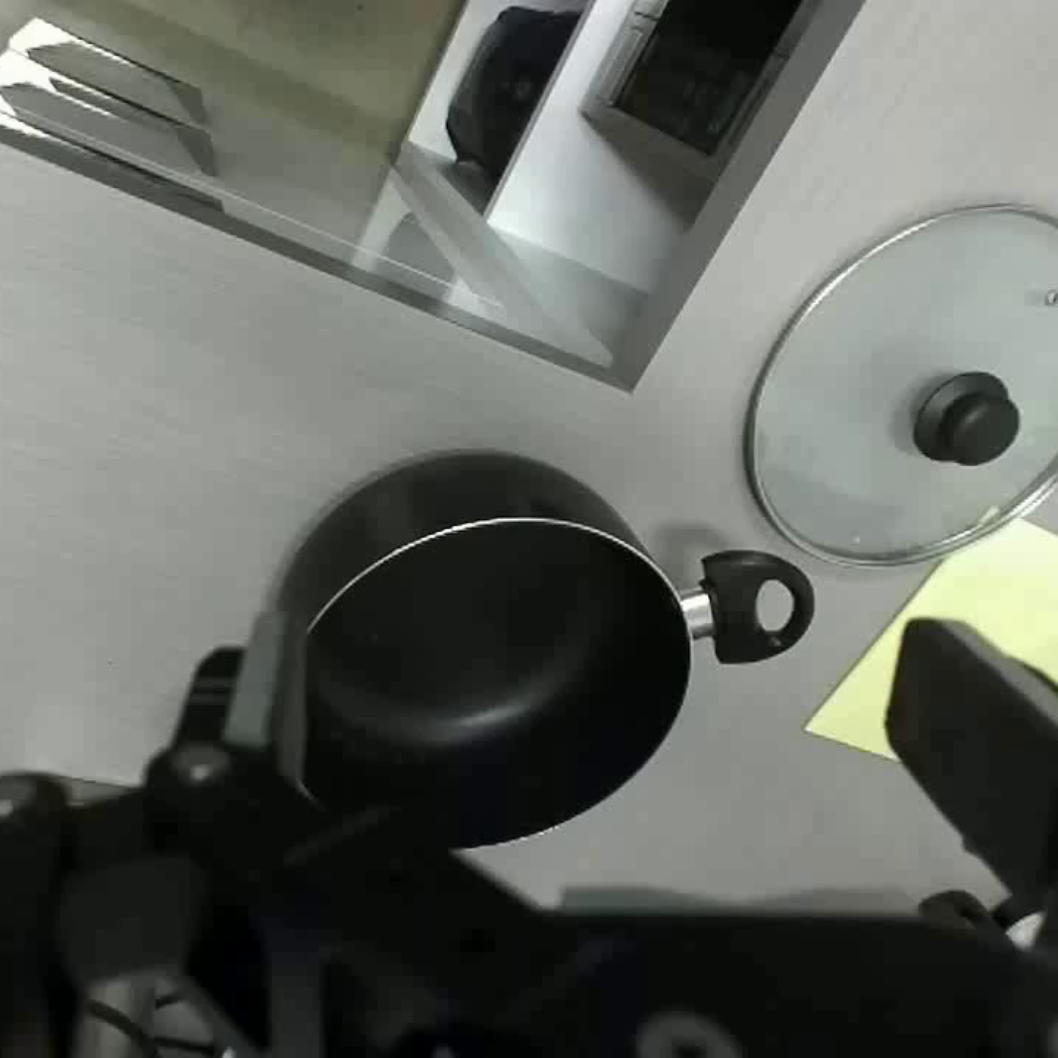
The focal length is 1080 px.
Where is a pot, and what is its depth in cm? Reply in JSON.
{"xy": [503, 626], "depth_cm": 72.8}
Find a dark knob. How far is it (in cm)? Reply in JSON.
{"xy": [967, 420], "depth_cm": 65.1}
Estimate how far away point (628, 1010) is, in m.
0.075
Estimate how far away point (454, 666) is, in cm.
74.0
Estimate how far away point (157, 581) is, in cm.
66.5
